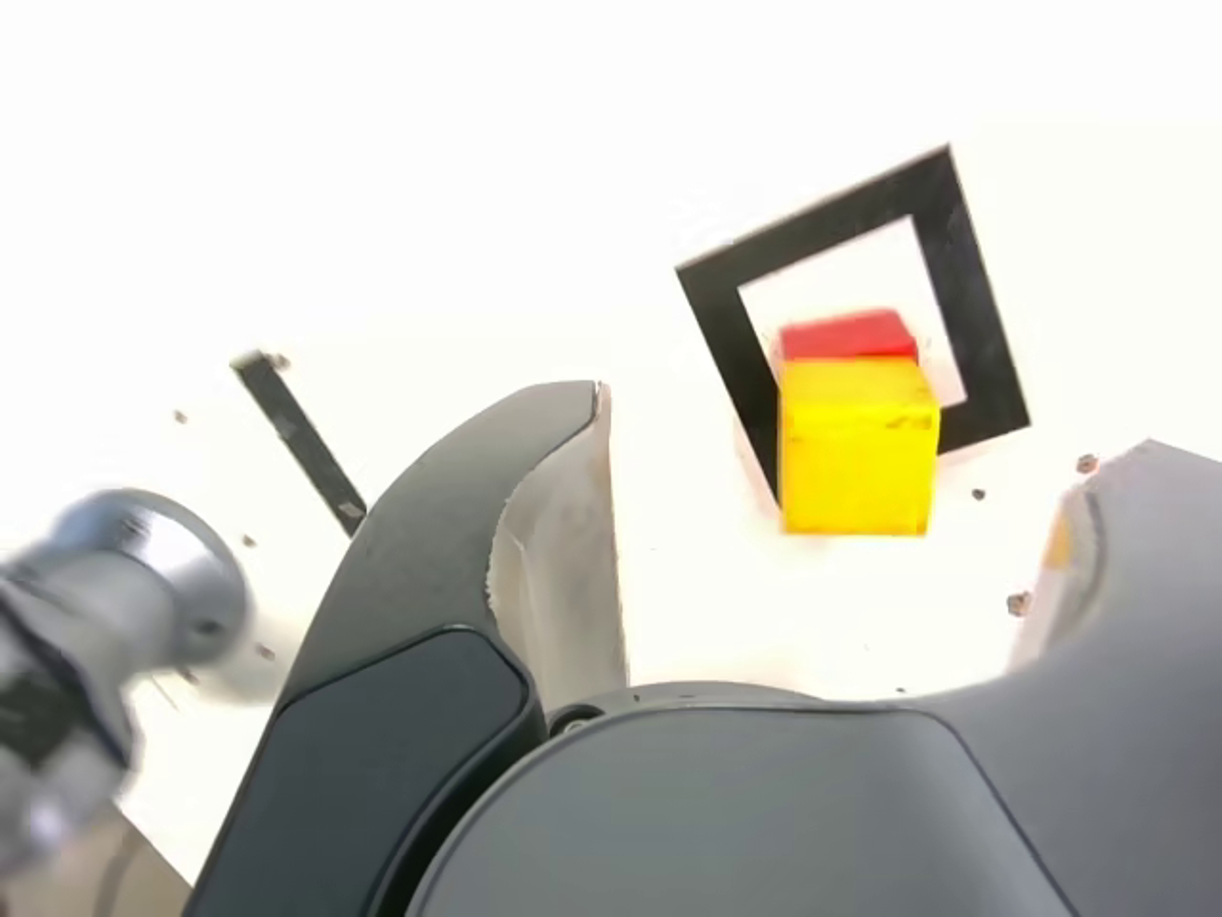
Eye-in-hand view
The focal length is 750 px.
How far does the yellow cube located at (860,419) sit from the narrow black strip located at (256,371) in inches?
9.8 in.

What's the grasp width for the yellow cube located at (860,419) in inches?
1.6 in.

farther from camera: the narrow black strip located at (256,371) or the yellow cube located at (860,419)?
The narrow black strip.

